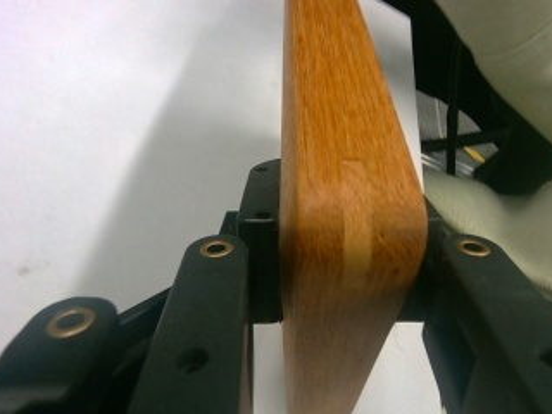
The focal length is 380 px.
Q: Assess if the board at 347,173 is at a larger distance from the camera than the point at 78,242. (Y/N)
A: N
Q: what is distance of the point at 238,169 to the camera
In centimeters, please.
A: 22.4 cm
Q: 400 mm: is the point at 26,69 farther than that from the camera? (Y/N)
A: N
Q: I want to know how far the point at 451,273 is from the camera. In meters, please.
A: 0.069 m
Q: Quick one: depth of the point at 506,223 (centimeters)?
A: 32.0 cm
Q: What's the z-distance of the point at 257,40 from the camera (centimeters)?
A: 30.2 cm
